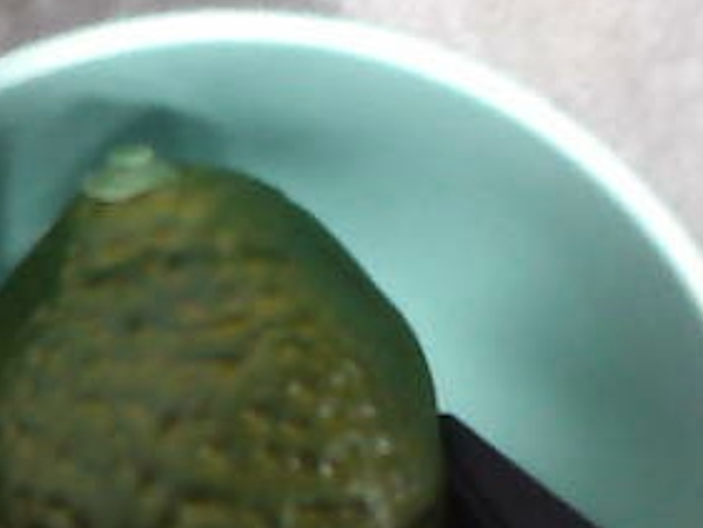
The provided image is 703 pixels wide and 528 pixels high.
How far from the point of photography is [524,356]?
154 millimetres

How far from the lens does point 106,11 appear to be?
0.16 meters

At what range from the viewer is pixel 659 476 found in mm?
142

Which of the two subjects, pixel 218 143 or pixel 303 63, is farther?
pixel 218 143

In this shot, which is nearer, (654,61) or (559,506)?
(559,506)

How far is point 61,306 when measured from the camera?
0.305ft

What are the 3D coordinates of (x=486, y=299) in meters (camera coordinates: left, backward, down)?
(-0.018, -0.154, 0.004)

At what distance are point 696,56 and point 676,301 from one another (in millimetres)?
74

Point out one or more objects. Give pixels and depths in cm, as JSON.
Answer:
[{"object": "bowl", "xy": [599, 281], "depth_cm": 13.7}, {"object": "avocado", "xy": [196, 456], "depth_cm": 8.5}]

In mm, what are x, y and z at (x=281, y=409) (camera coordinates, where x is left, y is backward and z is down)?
(5, -88, 11)

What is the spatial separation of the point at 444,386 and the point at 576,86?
2.13 inches

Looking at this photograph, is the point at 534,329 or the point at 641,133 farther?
the point at 641,133

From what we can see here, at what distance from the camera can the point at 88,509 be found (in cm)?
8.5

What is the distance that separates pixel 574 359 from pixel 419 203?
0.03m

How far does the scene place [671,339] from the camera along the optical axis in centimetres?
13.4

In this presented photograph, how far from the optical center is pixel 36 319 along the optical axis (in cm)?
9.3

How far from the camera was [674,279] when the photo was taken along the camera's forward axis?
5.07 inches

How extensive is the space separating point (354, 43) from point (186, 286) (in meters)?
0.04
